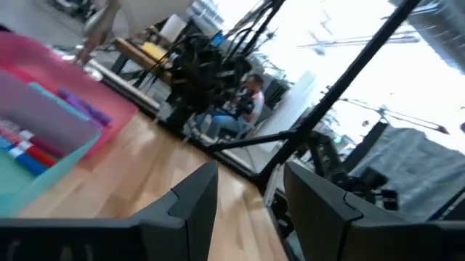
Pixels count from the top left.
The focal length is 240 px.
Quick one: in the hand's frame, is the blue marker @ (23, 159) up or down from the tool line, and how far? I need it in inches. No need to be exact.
down: 3
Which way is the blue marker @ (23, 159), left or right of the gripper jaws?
left
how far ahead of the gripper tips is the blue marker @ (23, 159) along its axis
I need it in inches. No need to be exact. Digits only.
6
